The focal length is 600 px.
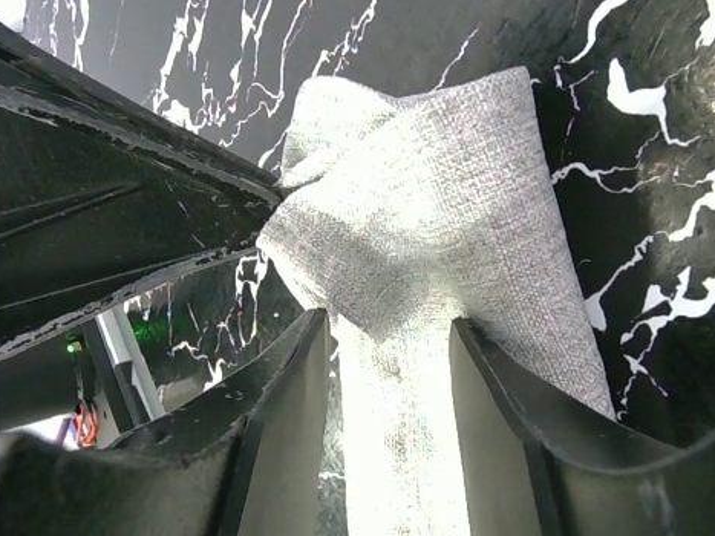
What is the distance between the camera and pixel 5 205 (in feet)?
0.397

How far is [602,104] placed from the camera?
0.129 meters

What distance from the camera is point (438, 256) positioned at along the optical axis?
13.5 cm

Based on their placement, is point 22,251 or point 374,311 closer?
point 22,251

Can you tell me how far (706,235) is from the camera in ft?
0.383

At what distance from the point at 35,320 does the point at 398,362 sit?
0.087 m

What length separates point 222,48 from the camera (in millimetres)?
248

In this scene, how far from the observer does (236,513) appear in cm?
6.7

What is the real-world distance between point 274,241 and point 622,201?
0.262 feet

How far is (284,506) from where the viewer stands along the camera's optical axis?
0.309 feet

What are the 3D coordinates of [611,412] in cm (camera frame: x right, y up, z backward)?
(5.8, -3.3, -13.3)

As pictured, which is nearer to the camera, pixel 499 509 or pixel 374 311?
pixel 499 509

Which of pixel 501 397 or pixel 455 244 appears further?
pixel 455 244

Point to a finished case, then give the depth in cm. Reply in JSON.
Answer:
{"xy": [430, 212], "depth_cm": 12.9}

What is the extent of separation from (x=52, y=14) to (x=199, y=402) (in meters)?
0.413

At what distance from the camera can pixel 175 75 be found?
0.932ft

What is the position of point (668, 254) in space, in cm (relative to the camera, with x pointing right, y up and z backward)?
(6.6, 0.3, -12.3)

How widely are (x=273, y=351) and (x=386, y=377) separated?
58mm
